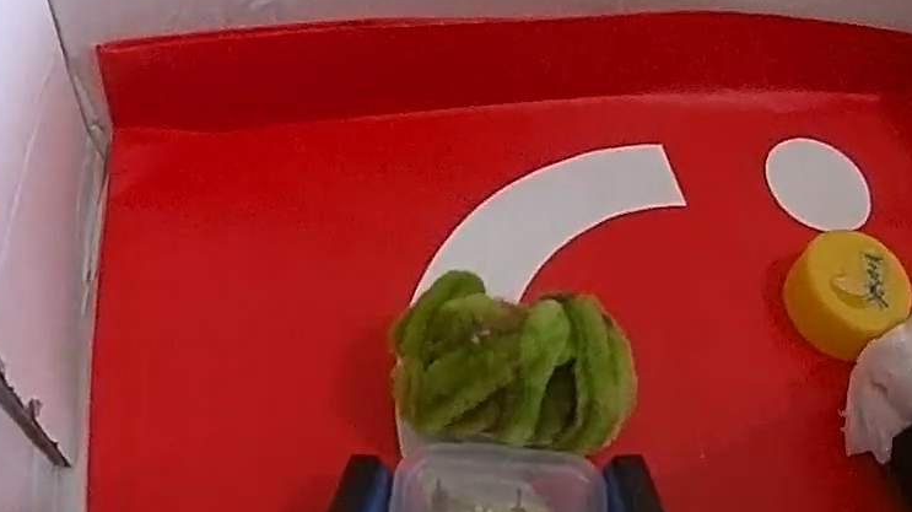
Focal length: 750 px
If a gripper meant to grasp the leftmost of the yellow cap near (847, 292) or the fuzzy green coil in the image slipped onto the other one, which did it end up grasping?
the yellow cap
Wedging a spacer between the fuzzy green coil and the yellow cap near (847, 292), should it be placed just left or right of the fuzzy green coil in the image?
right
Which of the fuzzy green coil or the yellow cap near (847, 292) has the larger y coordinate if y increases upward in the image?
the yellow cap
